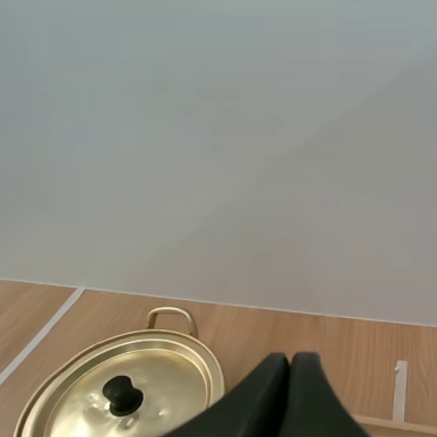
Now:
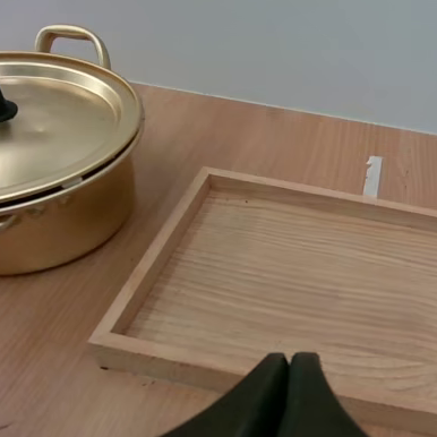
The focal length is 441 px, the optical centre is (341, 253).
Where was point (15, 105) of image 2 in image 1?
[141, 393]
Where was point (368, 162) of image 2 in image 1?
[396, 368]
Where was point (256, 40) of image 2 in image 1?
[299, 274]
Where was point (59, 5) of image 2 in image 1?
[153, 259]
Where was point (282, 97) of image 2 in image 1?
[322, 307]
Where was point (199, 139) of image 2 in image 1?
[261, 359]
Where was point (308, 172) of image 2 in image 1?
[348, 385]
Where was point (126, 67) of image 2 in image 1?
[200, 292]
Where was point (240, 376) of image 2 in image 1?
out of view
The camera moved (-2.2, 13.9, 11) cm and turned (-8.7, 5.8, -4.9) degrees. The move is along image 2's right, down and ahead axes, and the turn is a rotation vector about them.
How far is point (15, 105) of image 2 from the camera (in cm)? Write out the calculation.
Match in image 1: (141, 393)
Lens distortion: too large to triangulate
Depth ~ 27.0 cm
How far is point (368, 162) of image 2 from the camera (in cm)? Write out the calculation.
Match in image 1: (396, 368)
Lens distortion: small
Without the rotation = (396, 368) rotated by (8.7, -5.8, 4.9) degrees = (343, 300)
Shift in y = 300 - 162 = 138 px
Pixels from centre = 300 - 253 = 47 px
Depth = (focal length * move down - pixels from centre * move ahead) / shift = (441 * 13.9 - 47 * 11) / 138 = (6129.9 - 517) / 138 = 5612.9 / 138 = 40.7 cm
